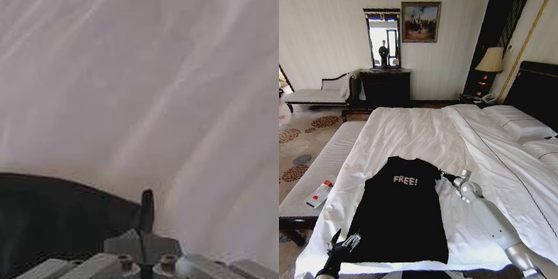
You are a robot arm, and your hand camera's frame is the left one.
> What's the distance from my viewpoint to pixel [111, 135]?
38.1cm
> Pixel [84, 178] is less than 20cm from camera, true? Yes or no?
no
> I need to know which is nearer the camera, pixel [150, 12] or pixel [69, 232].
pixel [69, 232]
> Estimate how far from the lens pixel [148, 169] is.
34.2cm
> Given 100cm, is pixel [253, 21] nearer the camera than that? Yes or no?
yes
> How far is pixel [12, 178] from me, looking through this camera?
38.3cm
